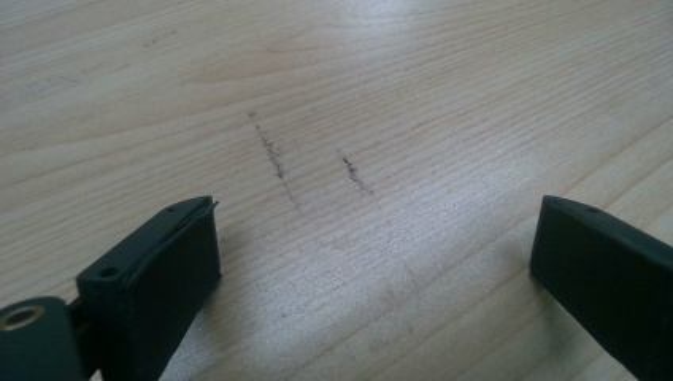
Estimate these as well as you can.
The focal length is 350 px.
> Roughly how far is the point at column 205, row 103 from the point at column 451, row 273 in the actual scene?
Roughly 10.1 centimeters in a straight line.
> In this image, is the point at column 437, row 356 over 20 centimeters away from the camera? Reply YES or NO.
NO
> Where along the depth axis is the point at column 205, row 103, counting from the camera?
12.5 centimeters from the camera.
> Measured from the camera, is the point at column 546, row 54 farther than the point at column 451, row 273? Reply YES or NO.
YES
> the depth at the point at column 376, row 111?
It's 12.3 centimeters away.
> Estimate the distance from the camera to the point at column 554, row 151.
Approximately 11.5 centimeters.
> How far is the point at column 18, row 165 from where the picture was taken?
Roughly 11.4 centimeters from the viewpoint.
> What's the length of the vector from the point at column 437, row 356 to the point at column 376, row 111?
The distance is about 8.0 centimeters.
